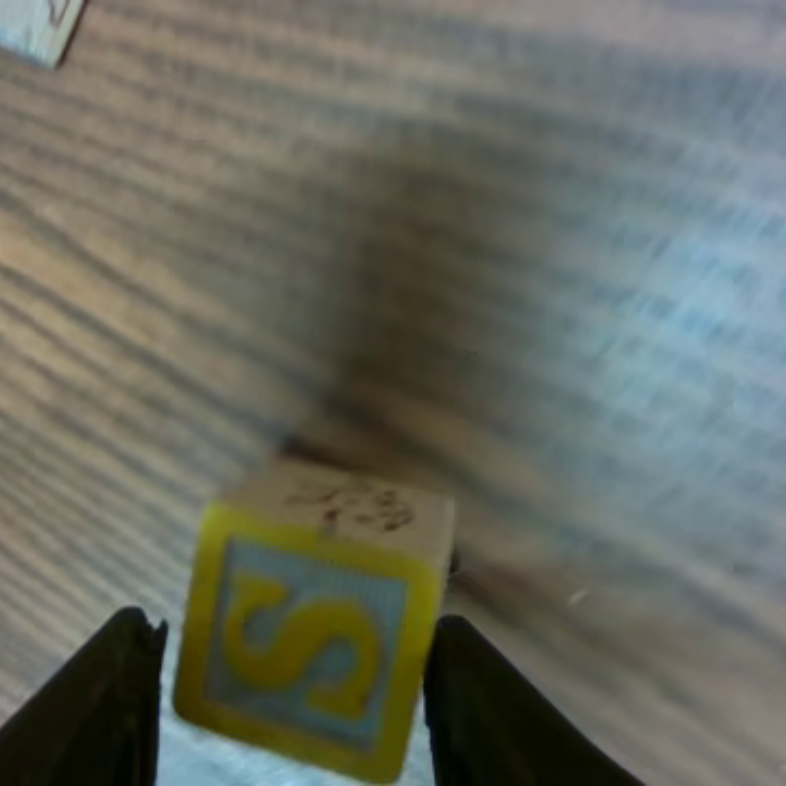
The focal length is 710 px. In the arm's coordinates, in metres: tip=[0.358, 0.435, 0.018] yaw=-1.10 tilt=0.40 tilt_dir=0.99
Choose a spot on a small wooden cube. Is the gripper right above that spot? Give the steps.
Small wooden cube: pixel (326, 542)
Going straight down, the gripper lands at: (306, 650)
Offset right in the picture ≈ 0.005 m
Offset up in the picture ≈ 0.018 m
Picture right, in the arm's axes = (cos(yaw), sin(yaw)) = (cos(-1.10), sin(-1.10)) = (0.454, -0.891)
Picture up, in the arm's axes = (-sin(yaw), cos(yaw)) = (0.891, 0.454)
Move = offset right · picture right + offset up · picture up = 0.005 · (0.454, -0.891) + 0.018 · (0.891, 0.454) = (0.018, 0.004) m
New position = tip + move = (0.358, 0.435) + (0.018, 0.004) = (0.376, 0.439) m
Distance to move = √(0.018² + 0.004²) = 0.018 m
Lined up (within 0.02 m)? 0.018 < 0.02, so yes
